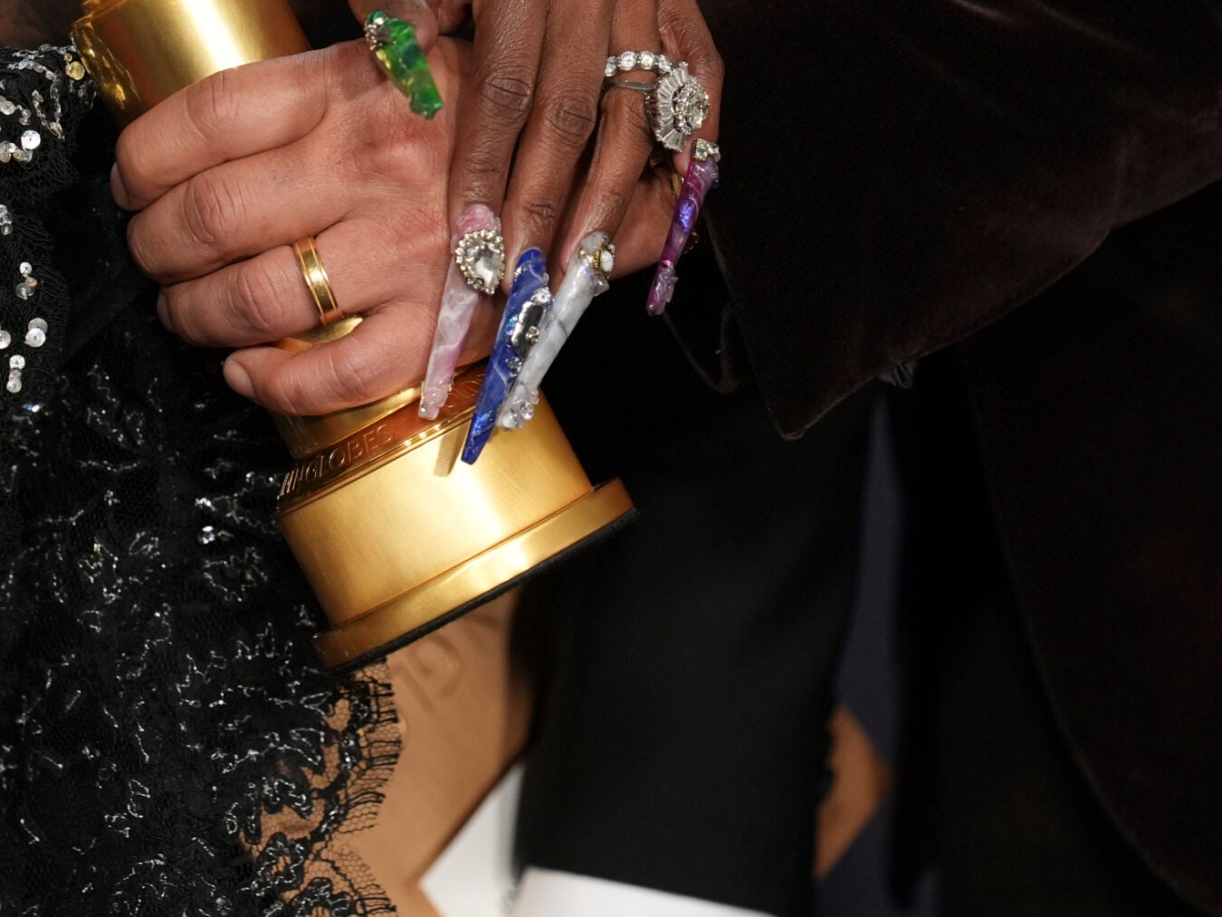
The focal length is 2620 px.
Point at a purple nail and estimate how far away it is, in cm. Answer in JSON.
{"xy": [684, 223], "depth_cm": 68.0}
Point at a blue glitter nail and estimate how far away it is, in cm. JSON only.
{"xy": [509, 344], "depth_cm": 63.2}
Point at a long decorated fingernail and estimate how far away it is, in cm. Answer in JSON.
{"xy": [463, 300], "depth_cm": 63.9}
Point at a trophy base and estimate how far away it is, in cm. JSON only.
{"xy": [430, 513], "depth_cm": 62.4}
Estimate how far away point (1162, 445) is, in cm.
90.6
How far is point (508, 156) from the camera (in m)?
0.66
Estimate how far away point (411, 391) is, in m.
0.64
